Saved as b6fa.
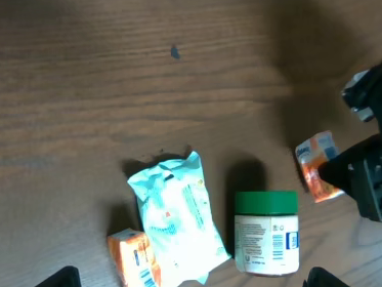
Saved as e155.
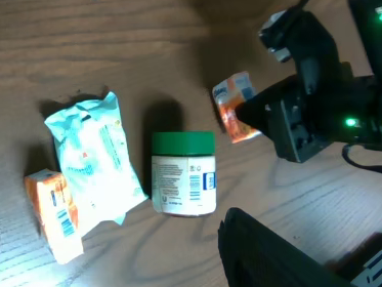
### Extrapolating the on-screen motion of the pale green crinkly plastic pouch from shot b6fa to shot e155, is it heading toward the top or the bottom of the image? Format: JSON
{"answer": "the top"}

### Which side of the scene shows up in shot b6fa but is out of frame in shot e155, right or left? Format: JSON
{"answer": "left"}

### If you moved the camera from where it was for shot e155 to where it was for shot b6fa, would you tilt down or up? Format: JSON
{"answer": "up"}

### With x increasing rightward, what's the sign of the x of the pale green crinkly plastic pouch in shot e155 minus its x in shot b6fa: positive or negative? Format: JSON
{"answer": "negative"}

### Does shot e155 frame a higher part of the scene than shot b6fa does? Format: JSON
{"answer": "no"}

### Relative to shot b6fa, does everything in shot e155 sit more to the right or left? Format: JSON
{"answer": "left"}

